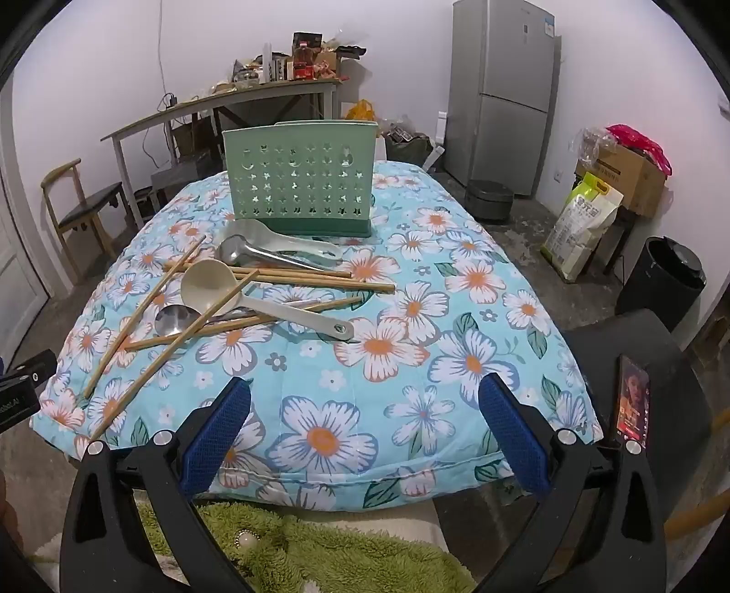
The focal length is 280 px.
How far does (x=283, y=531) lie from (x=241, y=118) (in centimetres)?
228.7

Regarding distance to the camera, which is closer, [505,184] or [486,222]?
[486,222]

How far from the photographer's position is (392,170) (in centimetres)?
50.5

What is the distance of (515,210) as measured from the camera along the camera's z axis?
1690mm

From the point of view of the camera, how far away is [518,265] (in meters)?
1.190

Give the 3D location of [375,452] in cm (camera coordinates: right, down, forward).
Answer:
(0.9, 9.3, 15.7)

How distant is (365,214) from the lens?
336 millimetres

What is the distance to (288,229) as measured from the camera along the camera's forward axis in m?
0.347

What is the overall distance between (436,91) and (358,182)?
2.257 m

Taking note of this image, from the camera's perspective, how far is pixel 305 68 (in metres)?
1.076

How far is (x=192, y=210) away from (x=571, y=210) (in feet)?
4.850

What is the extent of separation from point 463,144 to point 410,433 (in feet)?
7.008

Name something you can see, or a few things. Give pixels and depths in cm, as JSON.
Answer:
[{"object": "beige plastic ladle", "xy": [208, 284], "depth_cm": 24.9}, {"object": "green perforated utensil holder", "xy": [298, 175], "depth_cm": 30.1}, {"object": "small steel spoon", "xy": [175, 319], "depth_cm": 22.1}, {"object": "larger steel spoon", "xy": [237, 251], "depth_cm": 28.5}, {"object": "pale rice paddle", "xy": [259, 233], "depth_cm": 32.2}, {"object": "flower-print cloth", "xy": [410, 365], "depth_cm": 20.7}]

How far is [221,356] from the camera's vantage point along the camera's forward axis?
20.4 cm

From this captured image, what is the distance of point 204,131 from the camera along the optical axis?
1581 mm

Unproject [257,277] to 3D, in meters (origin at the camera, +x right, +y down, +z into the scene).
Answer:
(-0.107, -0.026, 0.272)

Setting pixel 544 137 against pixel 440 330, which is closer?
pixel 440 330

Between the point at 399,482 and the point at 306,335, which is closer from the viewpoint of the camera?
the point at 399,482
